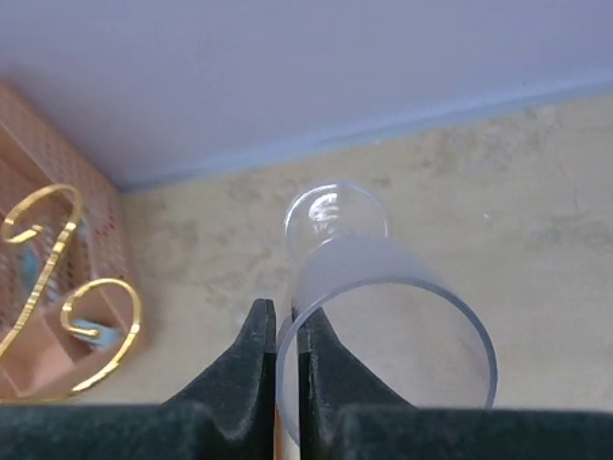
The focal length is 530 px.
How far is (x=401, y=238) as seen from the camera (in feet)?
1.98

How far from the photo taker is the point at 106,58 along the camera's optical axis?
2.179ft

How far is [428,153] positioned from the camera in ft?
2.15

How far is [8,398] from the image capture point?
64.1 centimetres

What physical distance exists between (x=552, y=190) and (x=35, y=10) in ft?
2.01

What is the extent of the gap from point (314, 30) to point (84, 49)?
28.5 cm

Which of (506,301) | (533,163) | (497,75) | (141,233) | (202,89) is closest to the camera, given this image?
(506,301)

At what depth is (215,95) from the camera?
2.306 ft

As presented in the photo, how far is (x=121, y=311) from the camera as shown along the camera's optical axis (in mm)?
631

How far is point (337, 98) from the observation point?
69.1 cm

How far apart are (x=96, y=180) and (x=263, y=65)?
12.38 inches

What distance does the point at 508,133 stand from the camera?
0.63 metres

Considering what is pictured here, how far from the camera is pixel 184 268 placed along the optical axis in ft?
2.29

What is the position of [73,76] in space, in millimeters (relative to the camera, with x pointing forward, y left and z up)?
(690, 303, 200)

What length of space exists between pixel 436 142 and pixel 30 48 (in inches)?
20.35

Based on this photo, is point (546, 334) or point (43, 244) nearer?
point (546, 334)

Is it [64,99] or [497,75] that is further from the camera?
[64,99]

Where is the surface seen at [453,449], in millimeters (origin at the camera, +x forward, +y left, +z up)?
(33, -9, -14)

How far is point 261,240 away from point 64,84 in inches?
13.25

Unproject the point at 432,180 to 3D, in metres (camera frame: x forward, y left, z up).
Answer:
(0.631, -0.147, 0.057)

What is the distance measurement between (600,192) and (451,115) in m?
0.20

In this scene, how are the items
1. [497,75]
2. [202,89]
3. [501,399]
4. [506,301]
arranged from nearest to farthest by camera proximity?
[501,399] → [506,301] → [497,75] → [202,89]

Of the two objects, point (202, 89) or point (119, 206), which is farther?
point (119, 206)
